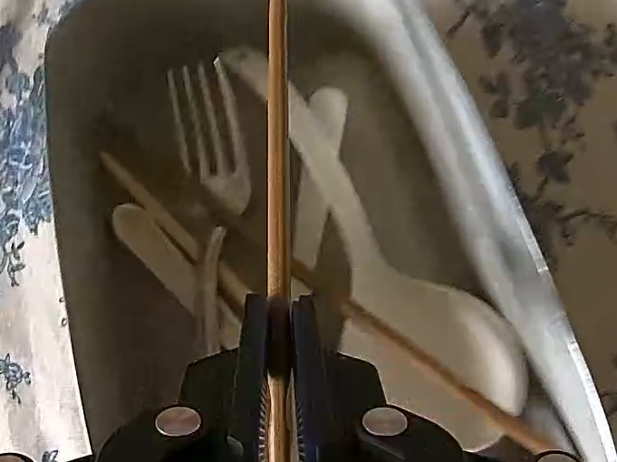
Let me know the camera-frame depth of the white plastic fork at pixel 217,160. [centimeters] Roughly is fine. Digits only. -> 20
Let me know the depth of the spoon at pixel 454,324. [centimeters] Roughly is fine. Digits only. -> 17
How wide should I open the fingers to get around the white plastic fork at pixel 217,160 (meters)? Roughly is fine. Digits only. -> 0.02
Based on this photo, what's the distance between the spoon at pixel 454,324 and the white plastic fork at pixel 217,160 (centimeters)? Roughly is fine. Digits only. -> 10
